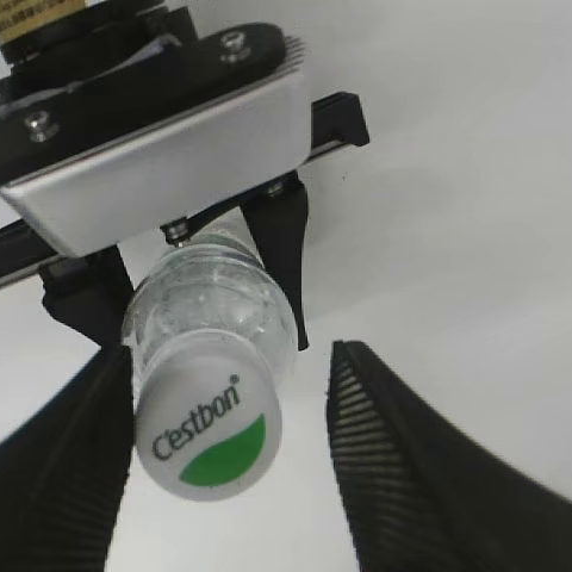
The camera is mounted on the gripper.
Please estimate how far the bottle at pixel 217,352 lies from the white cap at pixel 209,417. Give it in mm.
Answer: 13
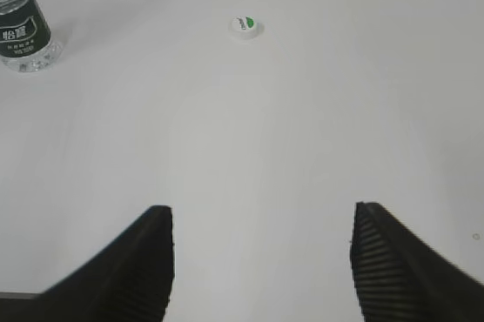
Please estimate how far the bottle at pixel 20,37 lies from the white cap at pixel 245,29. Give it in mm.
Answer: 248
